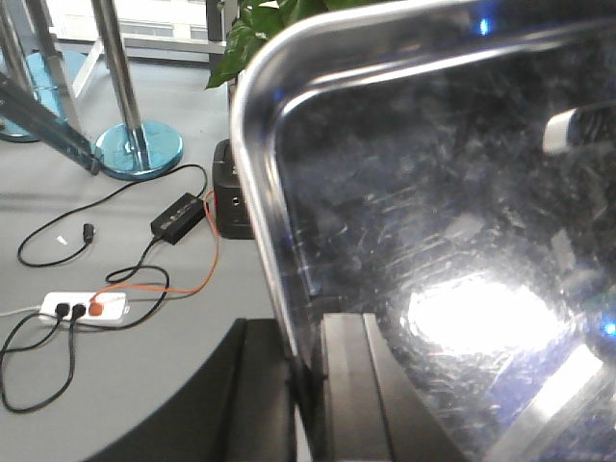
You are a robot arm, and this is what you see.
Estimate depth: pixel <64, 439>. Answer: 1035 mm
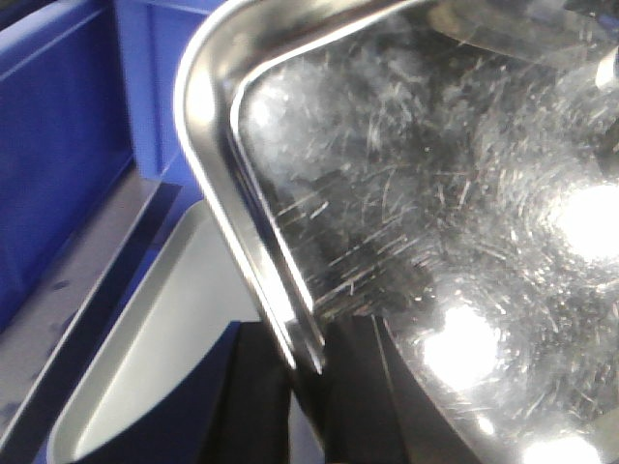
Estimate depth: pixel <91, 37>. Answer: 343 mm
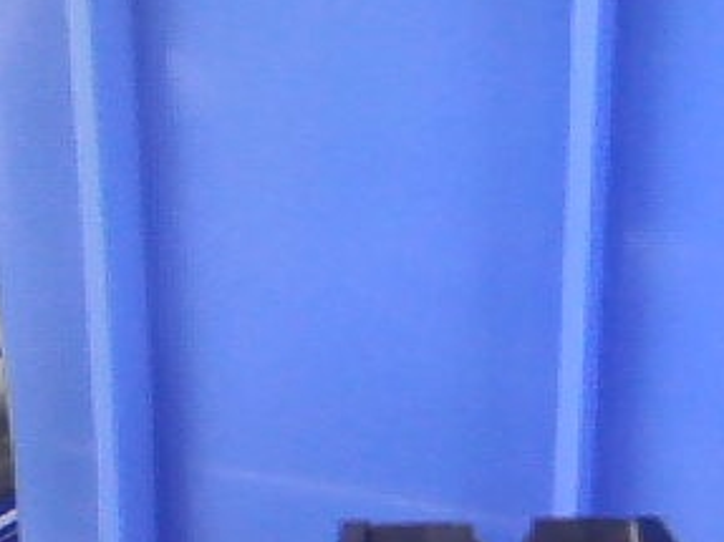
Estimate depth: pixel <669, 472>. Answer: 177 mm
